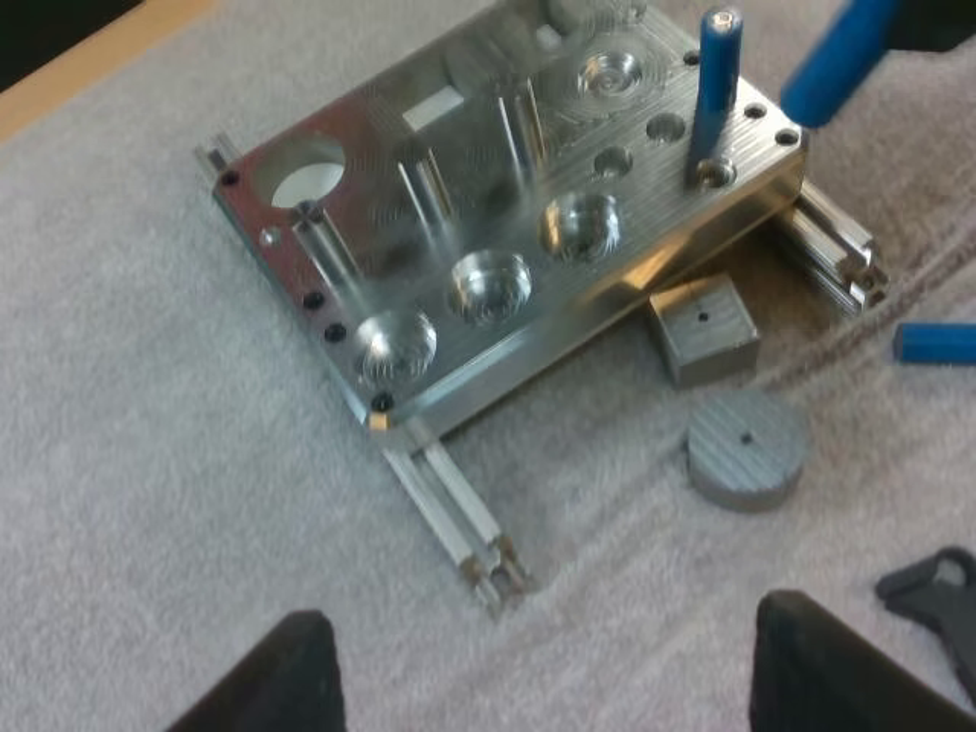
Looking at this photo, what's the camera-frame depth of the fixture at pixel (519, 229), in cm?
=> about 43.6 cm
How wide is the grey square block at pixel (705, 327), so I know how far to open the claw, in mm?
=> about 43 mm
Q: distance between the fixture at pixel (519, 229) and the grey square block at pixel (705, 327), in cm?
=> about 9.8 cm
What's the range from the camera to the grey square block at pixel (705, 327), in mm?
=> about 428 mm
